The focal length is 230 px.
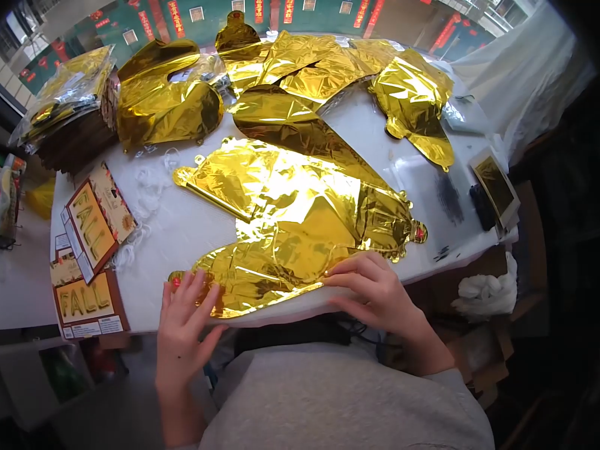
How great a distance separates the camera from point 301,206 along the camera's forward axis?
36.7 centimetres

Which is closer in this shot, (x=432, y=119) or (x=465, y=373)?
(x=432, y=119)

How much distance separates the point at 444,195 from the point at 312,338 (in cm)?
39.6

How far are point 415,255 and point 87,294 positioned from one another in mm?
604

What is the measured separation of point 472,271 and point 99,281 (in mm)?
992

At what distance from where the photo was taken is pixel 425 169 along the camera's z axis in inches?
16.69

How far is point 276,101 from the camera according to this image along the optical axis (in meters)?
0.356

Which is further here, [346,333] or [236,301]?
[346,333]

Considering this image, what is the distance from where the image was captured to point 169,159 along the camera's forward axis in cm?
34.9

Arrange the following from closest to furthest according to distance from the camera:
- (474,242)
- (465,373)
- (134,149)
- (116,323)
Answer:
(116,323) → (134,149) → (474,242) → (465,373)

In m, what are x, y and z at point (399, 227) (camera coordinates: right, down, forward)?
(0.177, 0.002, 0.385)

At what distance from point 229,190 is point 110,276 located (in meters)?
0.261

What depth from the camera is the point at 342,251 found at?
36.3 cm

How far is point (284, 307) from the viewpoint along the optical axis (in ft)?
1.093

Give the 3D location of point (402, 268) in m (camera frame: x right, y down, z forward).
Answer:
(0.179, 0.073, 0.369)

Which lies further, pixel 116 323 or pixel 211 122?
pixel 211 122

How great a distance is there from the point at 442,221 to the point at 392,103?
0.271 m

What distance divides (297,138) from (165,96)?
261 millimetres

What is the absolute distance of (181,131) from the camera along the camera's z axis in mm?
346

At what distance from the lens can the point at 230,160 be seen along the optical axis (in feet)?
1.212

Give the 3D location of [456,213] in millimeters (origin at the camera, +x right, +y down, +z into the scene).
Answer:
(337, -30, 412)

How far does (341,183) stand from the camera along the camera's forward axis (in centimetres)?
38.6

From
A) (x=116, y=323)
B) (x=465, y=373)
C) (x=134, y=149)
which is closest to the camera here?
(x=116, y=323)
